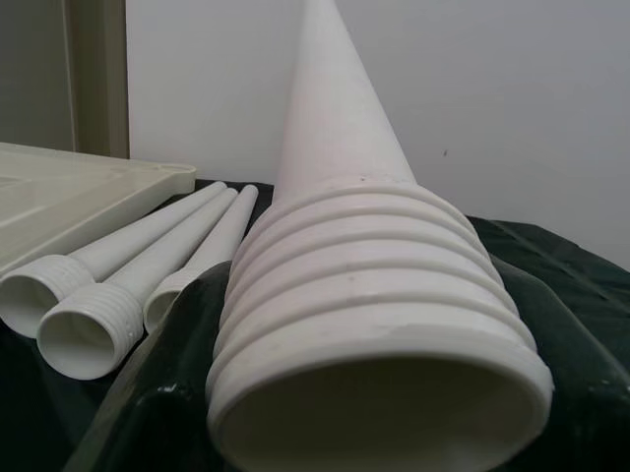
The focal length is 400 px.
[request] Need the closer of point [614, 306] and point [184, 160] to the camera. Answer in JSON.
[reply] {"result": "point [614, 306]"}
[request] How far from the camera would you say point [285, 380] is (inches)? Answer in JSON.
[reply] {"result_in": 2.6}
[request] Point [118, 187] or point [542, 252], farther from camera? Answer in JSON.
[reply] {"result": "point [542, 252]"}
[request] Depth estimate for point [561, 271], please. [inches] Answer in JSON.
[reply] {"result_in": 21.0}
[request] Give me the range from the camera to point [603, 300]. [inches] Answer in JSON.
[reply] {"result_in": 18.6}
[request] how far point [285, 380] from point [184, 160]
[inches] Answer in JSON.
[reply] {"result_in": 26.5}
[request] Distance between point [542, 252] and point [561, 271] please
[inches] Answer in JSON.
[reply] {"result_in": 3.2}
